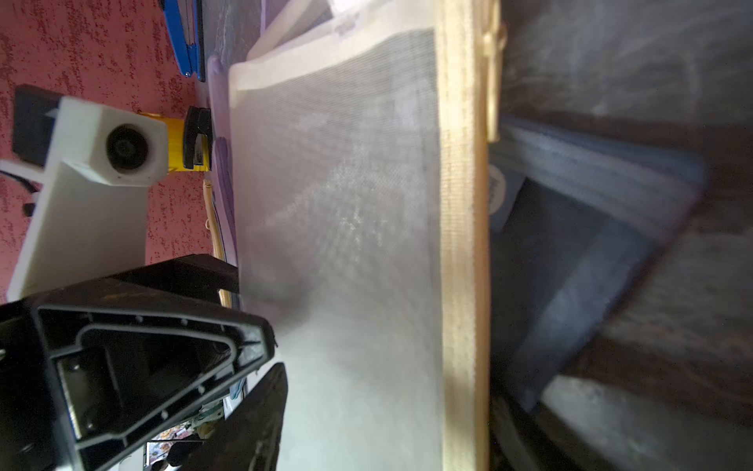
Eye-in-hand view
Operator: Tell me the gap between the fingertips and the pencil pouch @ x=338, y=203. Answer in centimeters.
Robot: Close to 6.4 cm.
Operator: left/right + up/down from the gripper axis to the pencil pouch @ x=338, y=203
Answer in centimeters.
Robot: You'd move 1.4 cm to the left and 4.9 cm up.
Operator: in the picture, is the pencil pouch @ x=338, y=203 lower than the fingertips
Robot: No.
